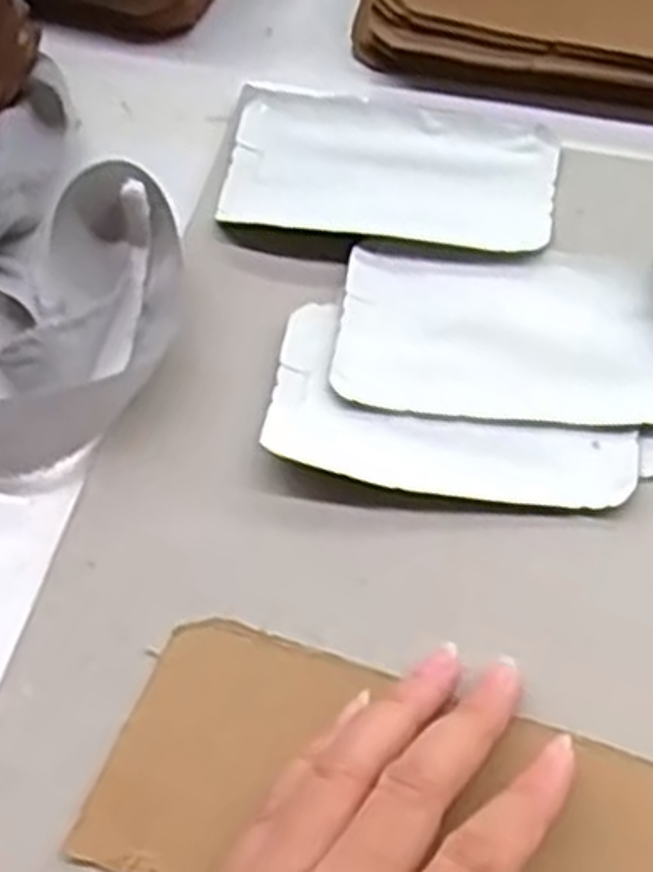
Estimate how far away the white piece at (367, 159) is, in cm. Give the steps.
Edge pixels: (230, 152), (554, 188)
True size: about 12.0 cm
Size in pixels = sqrt((554 - 230)^2 + (188 - 152)^2) = 326 px
Focal length: about 1120 px
Distance = focal length * true size / size in pixels = 1120 * 12.0 / 326 = 41.2 cm
